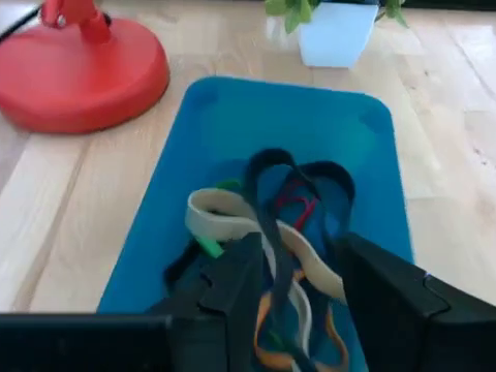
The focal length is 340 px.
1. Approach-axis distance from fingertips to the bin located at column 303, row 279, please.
approximately 5.8 cm
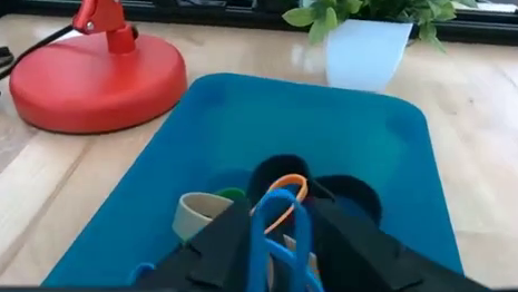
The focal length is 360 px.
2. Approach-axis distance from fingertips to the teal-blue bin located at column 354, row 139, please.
approximately 11.5 cm
